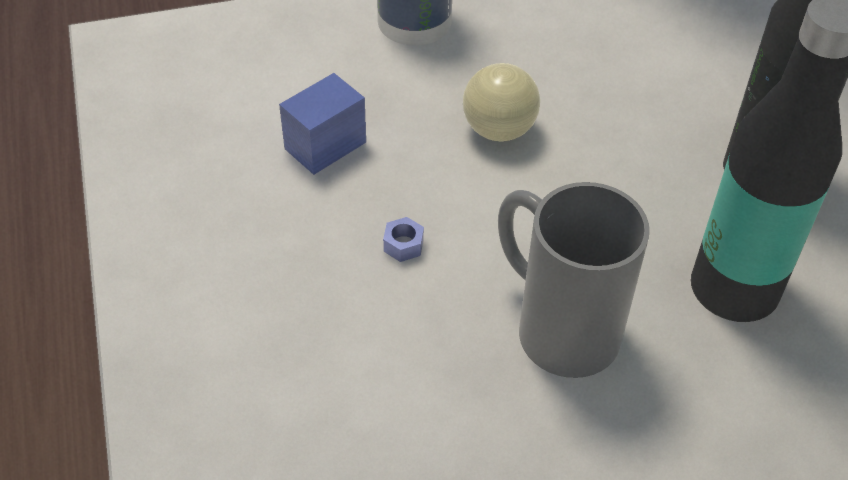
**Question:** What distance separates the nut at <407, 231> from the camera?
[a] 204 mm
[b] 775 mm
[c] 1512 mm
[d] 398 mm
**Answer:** b

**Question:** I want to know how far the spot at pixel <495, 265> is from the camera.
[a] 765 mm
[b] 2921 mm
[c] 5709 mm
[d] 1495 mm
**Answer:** a

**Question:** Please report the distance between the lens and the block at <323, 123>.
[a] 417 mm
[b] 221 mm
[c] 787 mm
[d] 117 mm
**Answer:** c

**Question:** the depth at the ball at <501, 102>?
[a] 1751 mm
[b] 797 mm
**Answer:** b

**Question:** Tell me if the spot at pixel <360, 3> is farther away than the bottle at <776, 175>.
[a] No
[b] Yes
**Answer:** b

